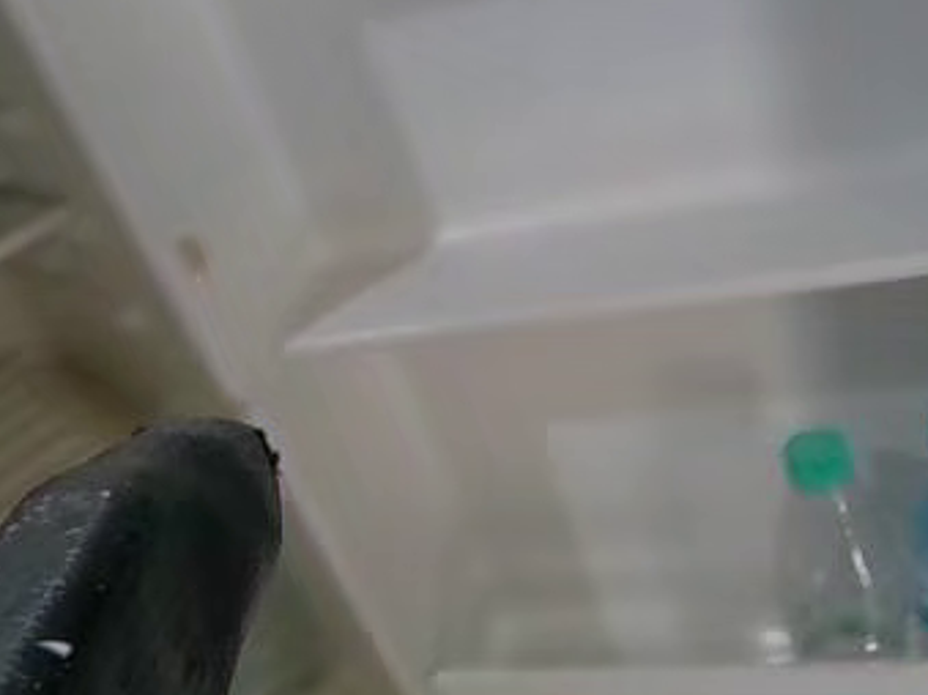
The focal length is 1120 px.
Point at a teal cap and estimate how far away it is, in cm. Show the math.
Position in the image: (817, 455)
Endpoints: (784, 461), (852, 461)
Apparent span = 852 - 784 = 68 px
True span ≈ 3.1 cm
Depth = focal length × true span / apparent span = 1120 × 3.1 / 68 = 51.1 cm
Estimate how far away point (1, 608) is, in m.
0.07
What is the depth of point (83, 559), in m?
0.07
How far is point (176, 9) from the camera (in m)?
0.43
